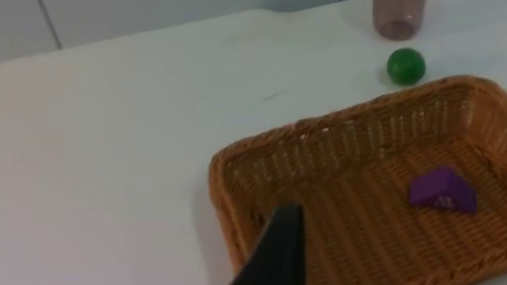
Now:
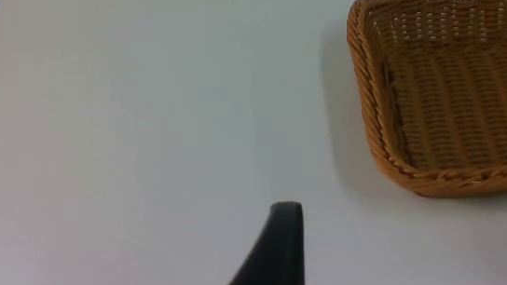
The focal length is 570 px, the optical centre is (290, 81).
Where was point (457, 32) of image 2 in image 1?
[313, 164]
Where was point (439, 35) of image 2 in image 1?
[298, 171]
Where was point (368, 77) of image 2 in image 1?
[235, 232]
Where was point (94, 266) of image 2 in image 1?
out of view
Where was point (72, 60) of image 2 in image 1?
out of view
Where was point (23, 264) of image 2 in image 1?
out of view
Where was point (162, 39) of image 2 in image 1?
[24, 229]
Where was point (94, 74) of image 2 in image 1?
out of view
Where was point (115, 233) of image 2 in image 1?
out of view
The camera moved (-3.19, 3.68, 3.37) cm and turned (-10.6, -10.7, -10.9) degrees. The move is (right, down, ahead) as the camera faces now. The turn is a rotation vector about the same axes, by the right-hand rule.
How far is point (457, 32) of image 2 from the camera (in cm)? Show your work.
Match in image 1: (313, 164)
Lens distortion: small
With the camera's turn undone = (313, 164) rotated by (10.6, 10.7, 10.9) degrees = (414, 72)
Disparity in x = 414 - 457 = -43 px
Pixels from centre = 414 - 290 = 124 px
Depth = (focal length · move right - pixels from centre · move ahead) / disparity = (570 · (-3.19) - 124 · 3.37) / (-43) = (-1818.3 - 417.88) / (-43) = -2236.18 / (-43) = 52.0 cm
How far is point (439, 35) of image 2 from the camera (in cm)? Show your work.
Match in image 1: (298, 171)
Lens distortion: small
With the camera's turn undone = (298, 171) rotated by (10.6, 10.7, 10.9) degrees = (398, 76)
Disparity in x = 398 - 439 = -41 px
Pixels from centre = 398 - 290 = 108 px
Depth = (focal length · move right - pixels from centre · move ahead) / disparity = (570 · (-3.19) - 108 · 3.37) / (-41) = (-1818.3 - 363.96) / (-41) = -2182.26 / (-41) = 53.2 cm
